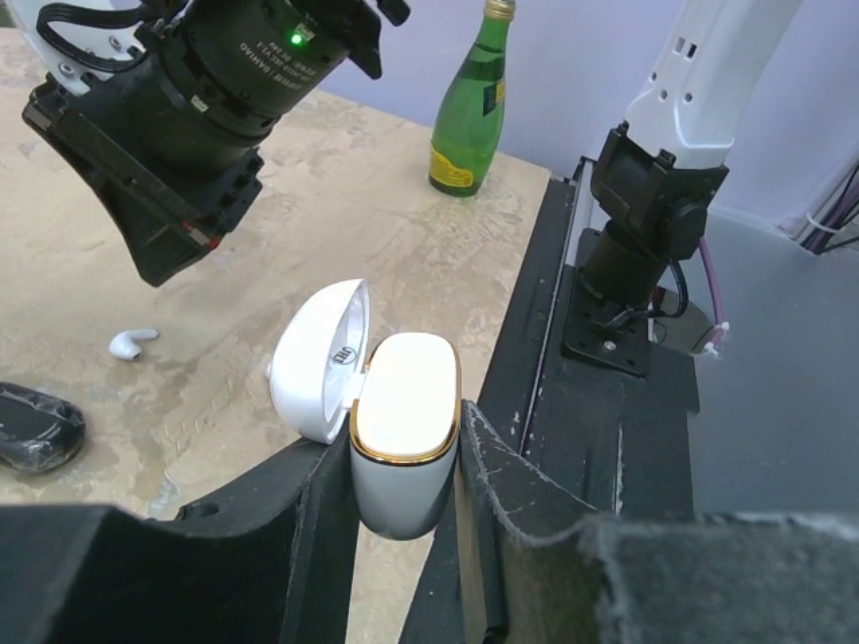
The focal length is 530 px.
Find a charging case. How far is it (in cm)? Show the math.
Position in the image: (400, 396)
Edges: (305, 303), (448, 486)
Size in the image = √((448 − 305)² + (486 − 303)²) = 232 px
Real size ≈ 5.0 cm
Depth = focal length × real size / size in the image = 530 × 5.0 / 232 = 11.4 cm
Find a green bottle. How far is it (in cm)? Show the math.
Position in the image: (470, 120)
Edges: (449, 89), (504, 103)
Size in the image = √((504 − 449)² + (103 − 89)²) = 57 px
Real size ≈ 5.6 cm
Depth = focal length × real size / size in the image = 530 × 5.6 / 57 = 52.1 cm
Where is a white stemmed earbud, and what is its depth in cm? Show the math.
Position in the image: (124, 348)
Edges: (116, 357), (143, 329)
Size in the image = √((143 − 116)² + (357 − 329)²) = 39 px
Real size ≈ 2.6 cm
Depth = focal length × real size / size in the image = 530 × 2.6 / 39 = 35.3 cm
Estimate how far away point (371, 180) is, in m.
0.553
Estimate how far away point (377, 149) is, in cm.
60.5
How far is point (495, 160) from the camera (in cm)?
65.8
